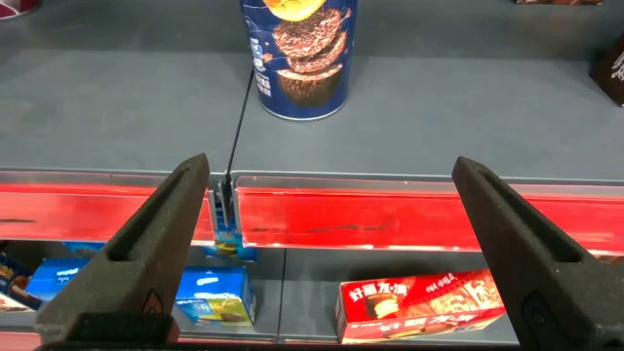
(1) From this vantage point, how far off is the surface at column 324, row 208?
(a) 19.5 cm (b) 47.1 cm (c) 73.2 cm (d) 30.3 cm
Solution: a
